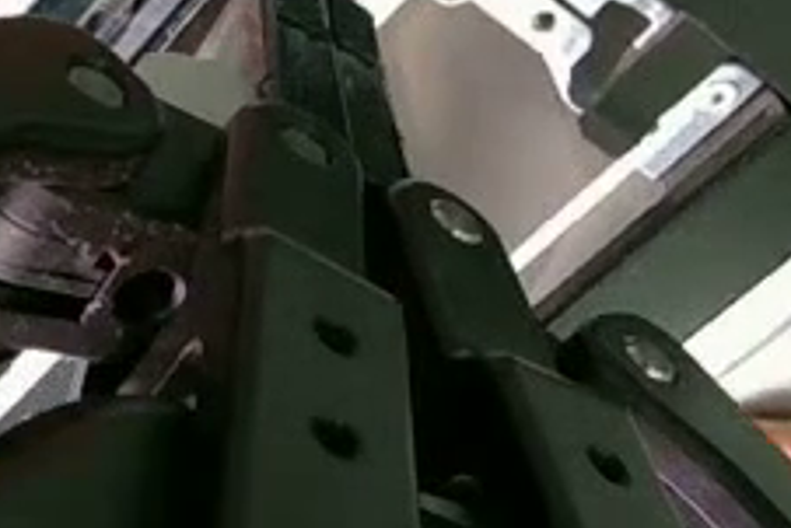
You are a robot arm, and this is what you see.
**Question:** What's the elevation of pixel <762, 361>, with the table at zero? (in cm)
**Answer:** 0.0

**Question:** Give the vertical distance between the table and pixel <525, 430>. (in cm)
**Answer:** 25.5

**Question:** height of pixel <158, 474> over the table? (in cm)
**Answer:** 26.4

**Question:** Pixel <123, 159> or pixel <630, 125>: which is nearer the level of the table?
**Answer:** pixel <630, 125>

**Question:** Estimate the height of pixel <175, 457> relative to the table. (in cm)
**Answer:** 26.2

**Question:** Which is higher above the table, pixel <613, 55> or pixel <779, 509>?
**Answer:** pixel <779, 509>

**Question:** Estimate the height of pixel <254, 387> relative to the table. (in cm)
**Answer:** 26.2

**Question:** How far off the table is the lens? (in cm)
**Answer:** 32.7

